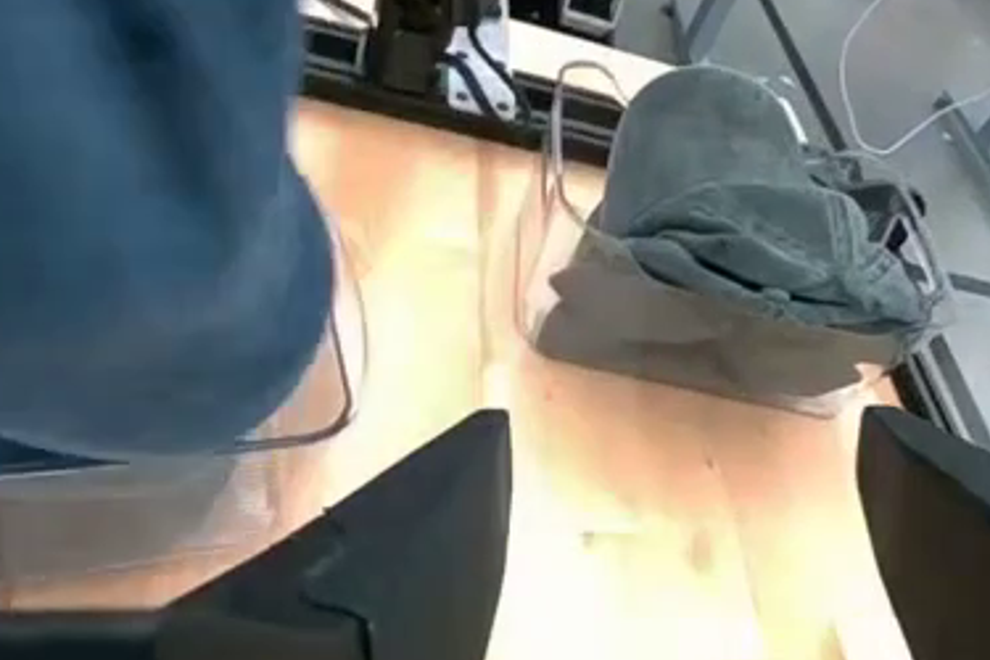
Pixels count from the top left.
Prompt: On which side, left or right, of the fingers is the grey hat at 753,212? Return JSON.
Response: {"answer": "right"}

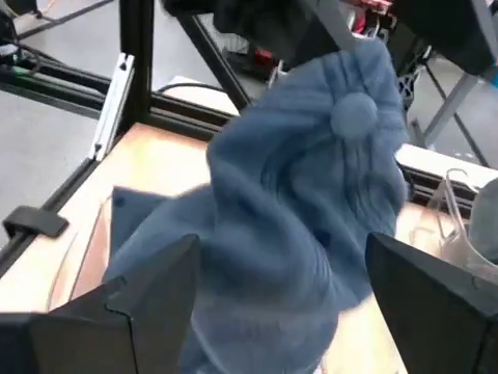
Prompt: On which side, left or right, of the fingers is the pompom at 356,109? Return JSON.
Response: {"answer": "right"}

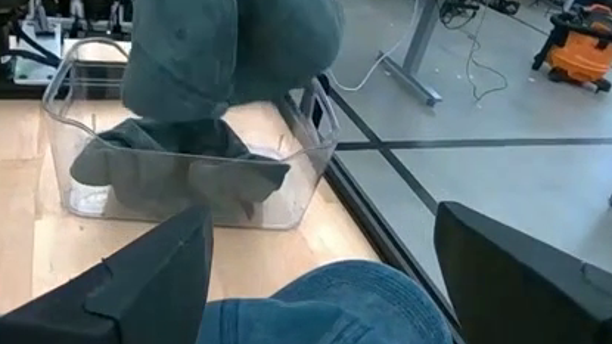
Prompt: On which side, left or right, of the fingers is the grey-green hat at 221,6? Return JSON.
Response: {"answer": "left"}

